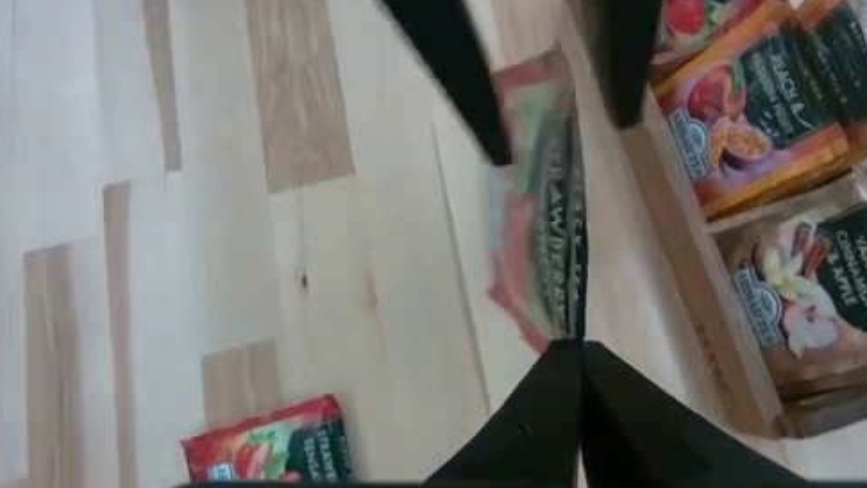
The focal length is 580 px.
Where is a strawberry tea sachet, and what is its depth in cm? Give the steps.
Location: (286, 445)
Edges: (188, 469), (345, 436)
Apparent size = sqrt((345 - 188)^2 + (469 - 436)^2) = 160 px
Real size ≈ 7.4 cm
Distance from the camera = focal length * real size / apparent size = 580 * 7.4 / 160 = 26.8 cm
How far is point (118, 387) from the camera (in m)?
0.28
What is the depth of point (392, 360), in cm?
27.3
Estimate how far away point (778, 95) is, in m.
0.22
